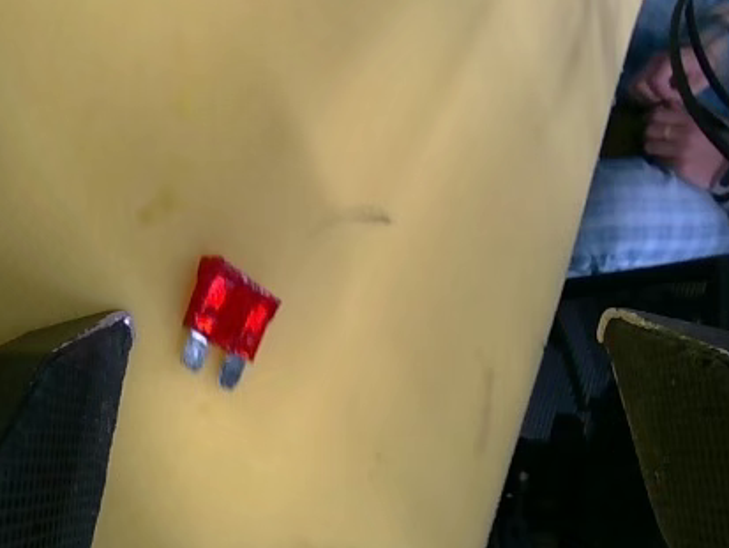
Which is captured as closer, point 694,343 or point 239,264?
point 694,343

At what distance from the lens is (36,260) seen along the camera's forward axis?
0.294 ft

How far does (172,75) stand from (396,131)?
7.6 cm

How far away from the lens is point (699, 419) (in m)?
0.08

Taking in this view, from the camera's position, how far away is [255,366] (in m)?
0.12

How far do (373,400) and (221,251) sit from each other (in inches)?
2.26

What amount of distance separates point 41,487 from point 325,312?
0.264 ft

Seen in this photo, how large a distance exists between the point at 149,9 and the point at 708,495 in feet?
0.33

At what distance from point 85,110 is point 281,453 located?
2.73 inches

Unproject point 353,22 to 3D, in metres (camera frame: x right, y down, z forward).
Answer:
(-0.003, -0.058, 0.161)

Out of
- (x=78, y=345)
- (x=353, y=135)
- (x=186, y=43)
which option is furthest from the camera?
(x=353, y=135)

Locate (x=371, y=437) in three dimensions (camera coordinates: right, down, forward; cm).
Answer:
(0.1, 3.6, 15.6)

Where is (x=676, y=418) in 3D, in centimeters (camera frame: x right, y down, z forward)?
(3.8, 1.7, 8.7)

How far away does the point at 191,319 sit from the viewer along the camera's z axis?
109 mm

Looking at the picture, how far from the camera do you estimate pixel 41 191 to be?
90 mm

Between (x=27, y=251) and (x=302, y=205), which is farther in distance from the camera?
(x=302, y=205)

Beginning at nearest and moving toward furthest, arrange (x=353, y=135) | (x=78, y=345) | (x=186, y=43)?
(x=78, y=345)
(x=186, y=43)
(x=353, y=135)

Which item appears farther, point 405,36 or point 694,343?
point 405,36

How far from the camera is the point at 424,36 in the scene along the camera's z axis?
7.57 inches

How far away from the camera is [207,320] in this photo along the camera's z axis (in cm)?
11.1

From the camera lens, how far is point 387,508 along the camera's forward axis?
0.526 ft

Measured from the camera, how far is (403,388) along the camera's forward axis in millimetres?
169
